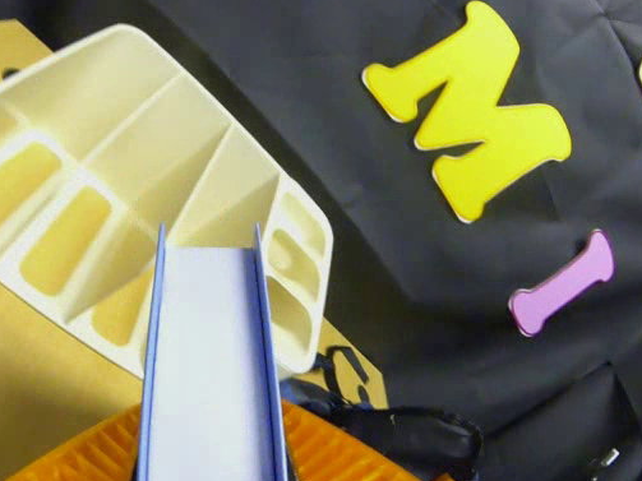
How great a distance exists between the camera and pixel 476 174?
68.8cm

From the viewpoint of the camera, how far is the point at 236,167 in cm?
42.4

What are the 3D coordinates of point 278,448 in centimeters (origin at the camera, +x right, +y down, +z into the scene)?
(-0.8, 6.4, 9.5)

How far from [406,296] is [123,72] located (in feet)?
2.21

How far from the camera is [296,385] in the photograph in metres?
0.46

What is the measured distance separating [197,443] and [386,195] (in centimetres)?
63.8

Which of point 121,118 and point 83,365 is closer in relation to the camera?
point 83,365

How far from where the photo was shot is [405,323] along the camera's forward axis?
82.3 centimetres

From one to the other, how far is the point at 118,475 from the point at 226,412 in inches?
1.47

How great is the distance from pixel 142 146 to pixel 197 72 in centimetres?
22.4

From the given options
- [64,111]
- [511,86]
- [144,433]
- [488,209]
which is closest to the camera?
[144,433]

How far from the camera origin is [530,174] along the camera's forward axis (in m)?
0.69

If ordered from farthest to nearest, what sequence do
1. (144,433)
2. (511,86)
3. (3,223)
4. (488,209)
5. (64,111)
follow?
(488,209) > (511,86) > (64,111) > (3,223) > (144,433)

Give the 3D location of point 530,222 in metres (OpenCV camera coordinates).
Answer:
(0.432, -0.038, 0.743)

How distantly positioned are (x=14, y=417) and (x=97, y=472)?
0.622 ft

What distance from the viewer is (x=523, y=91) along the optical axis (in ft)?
1.99

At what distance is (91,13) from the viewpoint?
441 mm

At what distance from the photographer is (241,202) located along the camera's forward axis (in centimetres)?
44.0

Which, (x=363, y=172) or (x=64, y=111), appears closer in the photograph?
(x=64, y=111)

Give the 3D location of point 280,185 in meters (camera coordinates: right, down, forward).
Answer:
(-0.042, -0.066, 0.423)

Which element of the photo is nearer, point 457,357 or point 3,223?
point 3,223

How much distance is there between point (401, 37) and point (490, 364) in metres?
0.73

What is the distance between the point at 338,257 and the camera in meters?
0.75
